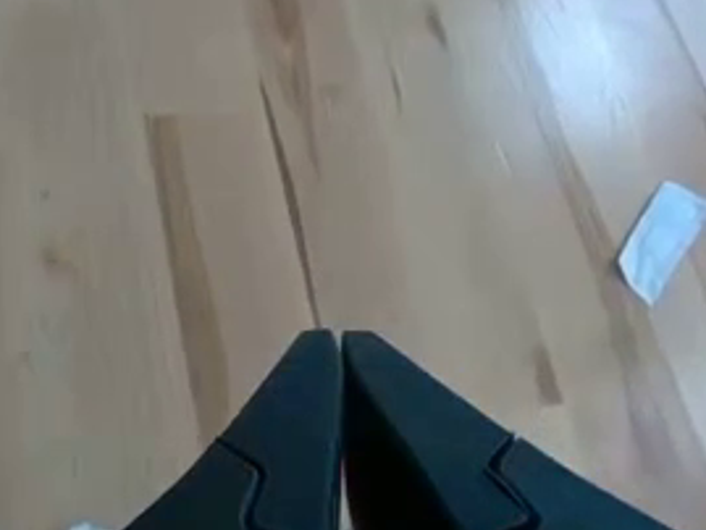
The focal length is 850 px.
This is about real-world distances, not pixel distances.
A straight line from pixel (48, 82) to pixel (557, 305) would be 0.191 metres long.
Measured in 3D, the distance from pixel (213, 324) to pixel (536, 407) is 0.115 metres.
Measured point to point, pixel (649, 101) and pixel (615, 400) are 0.146 metres apart.
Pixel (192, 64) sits 0.281 metres from the camera.
